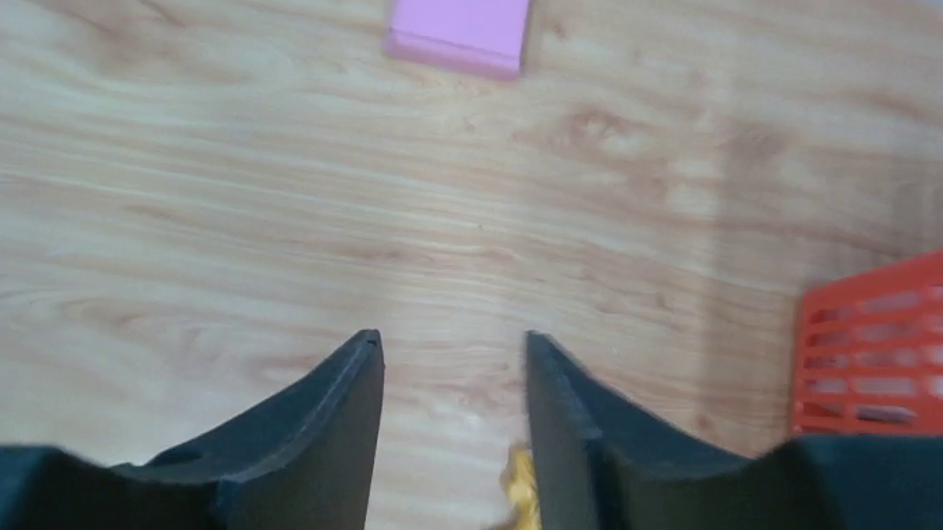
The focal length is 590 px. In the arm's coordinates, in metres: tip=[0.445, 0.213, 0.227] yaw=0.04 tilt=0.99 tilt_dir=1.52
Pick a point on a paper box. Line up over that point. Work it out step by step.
Paper box: at (463, 3)
Going straight down, the gripper lands at: (404, 344)
Gap right in the image ~ 0.034 m
Gap up in the image ~ 0.209 m
Image right, in the arm's axes = (cos(yaw), sin(yaw)) = (cos(0.04), sin(0.04)) = (0.999, 0.040)
Image up, in the arm's axes = (-sin(yaw), cos(yaw)) = (-0.040, 0.999)
Move = gap right * image right + gap up * image up = 0.034 * (0.999, 0.040) + 0.209 * (-0.040, 0.999) = (0.026, 0.210) m
Target = tip + move = (0.445, 0.213) + (0.026, 0.210) = (0.471, 0.423) m
Distance to move = sqrt(0.026**2 + 0.210**2) = 0.212 m
Lined up to begin with (within 0.02 m)? 0.212 >= 0.02, so no
